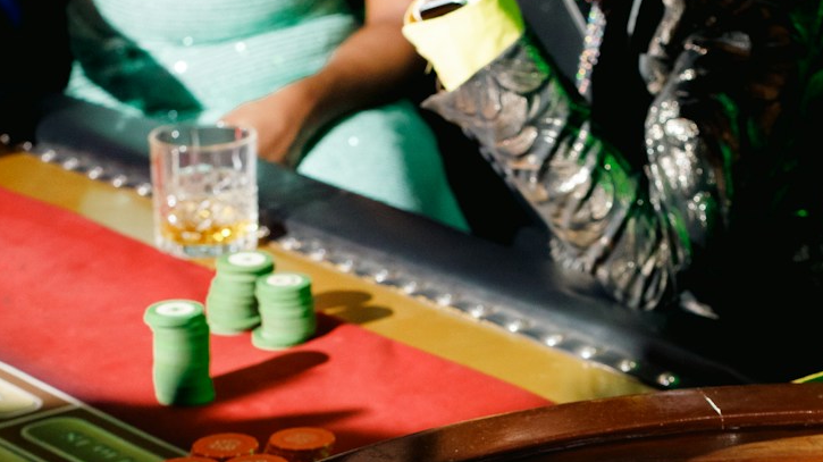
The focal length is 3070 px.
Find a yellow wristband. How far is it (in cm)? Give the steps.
Location: (468, 33)
Endpoints: (425, 61), (517, 2)
Apparent span = √((517 − 425)² + (61 − 2)²) = 109 px
Physical span ≈ 7.1 cm
Depth = focal length × physical span ÷ apparent span = 3070 × 7.1 ÷ 109 = 200.0 cm
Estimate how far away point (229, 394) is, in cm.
187.9
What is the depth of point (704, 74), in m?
2.033
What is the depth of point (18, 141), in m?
2.475
